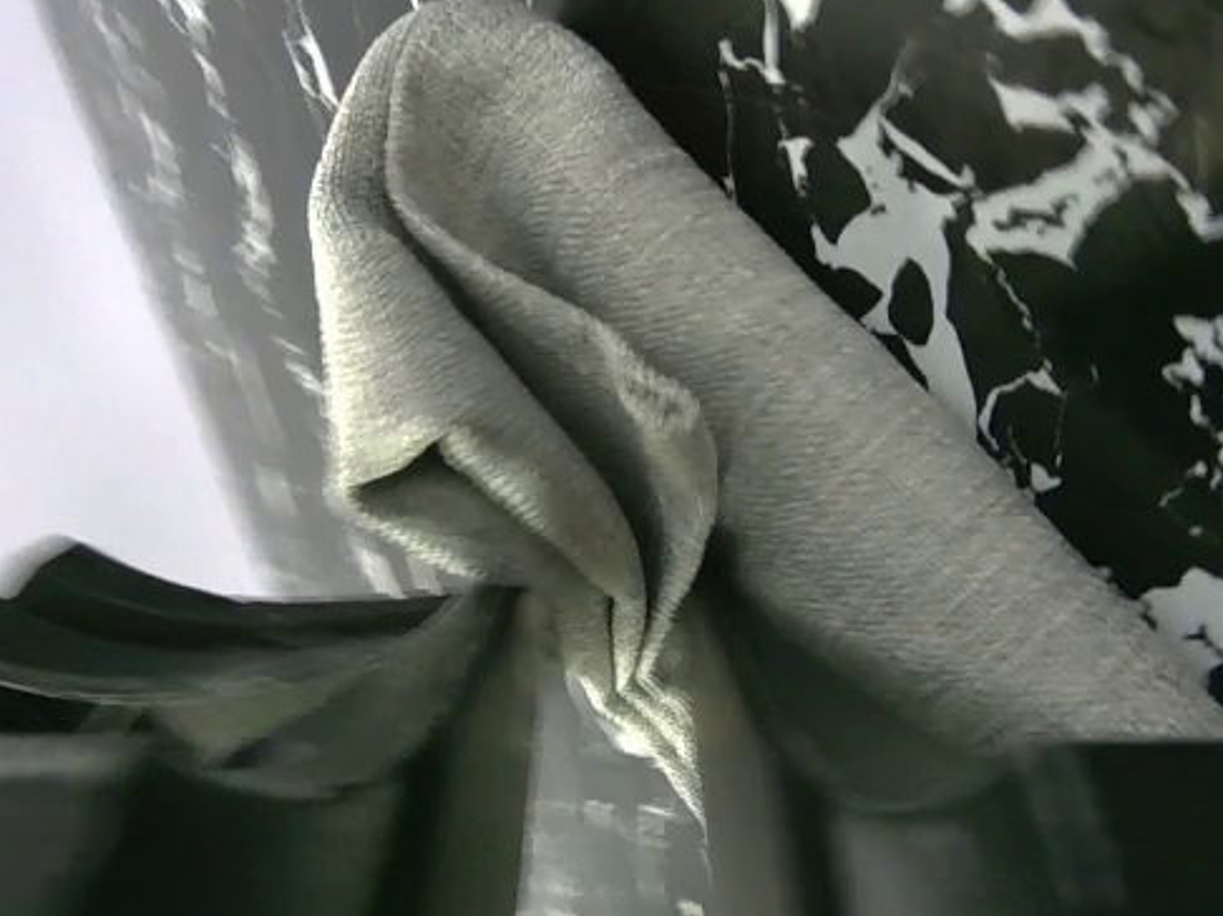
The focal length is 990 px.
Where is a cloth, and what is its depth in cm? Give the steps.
Location: (600, 408)
Edges: (557, 633), (864, 332)
Apparent span = √((864 - 557)² + (633 - 332)²) = 430 px
Actual span ≈ 5.5 cm
Depth = focal length · actual span / apparent span = 990 · 5.5 / 430 = 12.7 cm
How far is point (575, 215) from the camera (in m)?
0.124
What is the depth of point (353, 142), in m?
0.127
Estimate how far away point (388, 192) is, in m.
0.127
